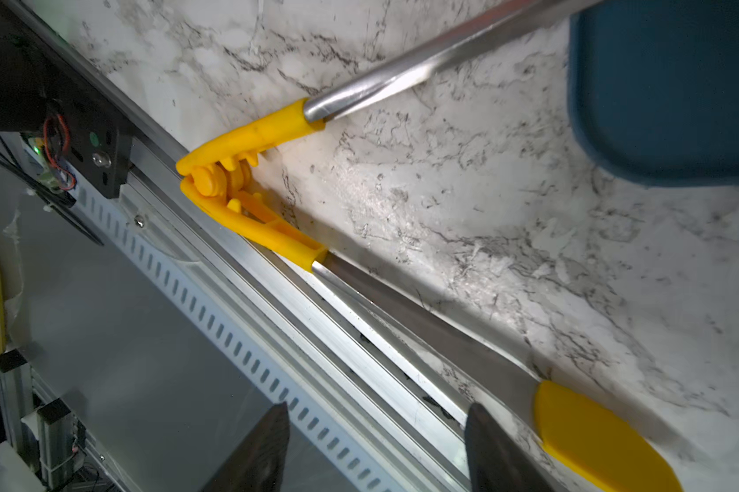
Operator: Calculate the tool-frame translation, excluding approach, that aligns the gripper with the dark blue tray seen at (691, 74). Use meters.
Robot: Move 0.112 m right and 0.095 m up.
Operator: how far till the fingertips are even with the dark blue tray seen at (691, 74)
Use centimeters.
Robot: 6.0 cm.
